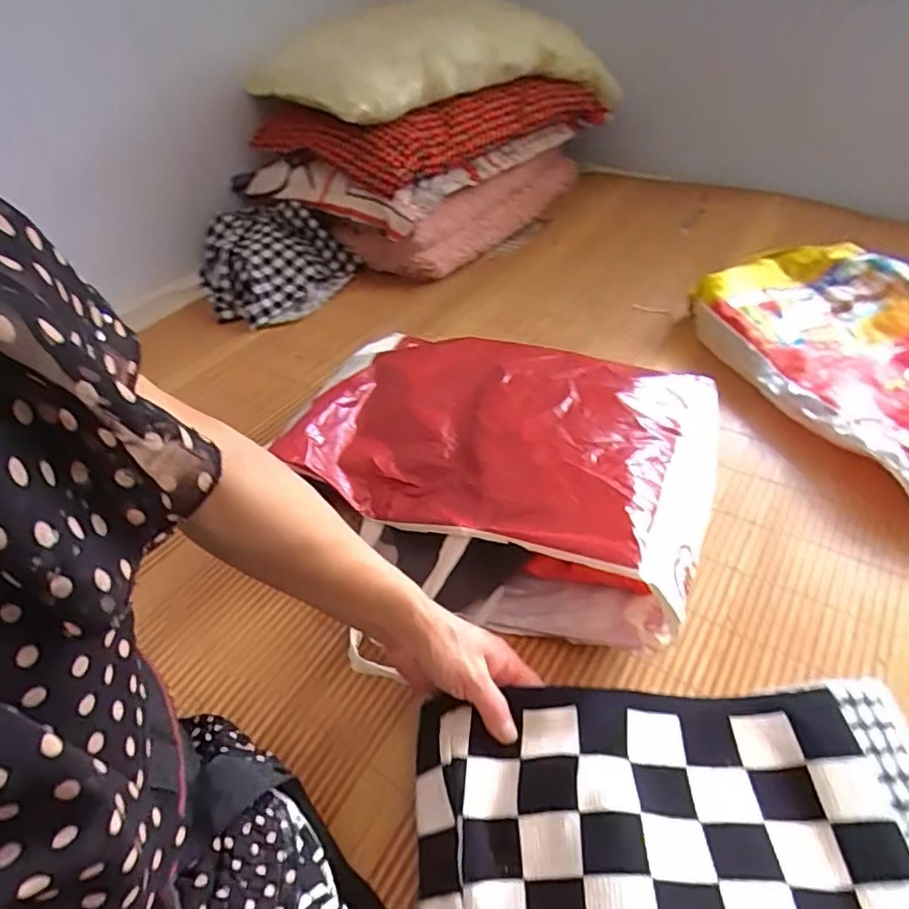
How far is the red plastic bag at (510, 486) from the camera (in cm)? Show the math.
Opposite edges: (270, 444), (708, 523)
Actual size: about 45.0 cm
Size in pixels = sqrt((708 - 270)^2 + (523 - 444)^2) = 445 px
Focal length: about 590 px
Depth = focal length * actual size / size in pixels = 590 * 45.0 / 445 = 59.7 cm
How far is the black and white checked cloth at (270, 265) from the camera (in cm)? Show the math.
Opposite edges: (200, 264), (360, 264)
Actual size: about 27.3 cm
Size in pixels = 360 - 200 = 160 px
Depth = focal length * actual size / size in pixels = 590 * 27.3 / 160 = 100.7 cm
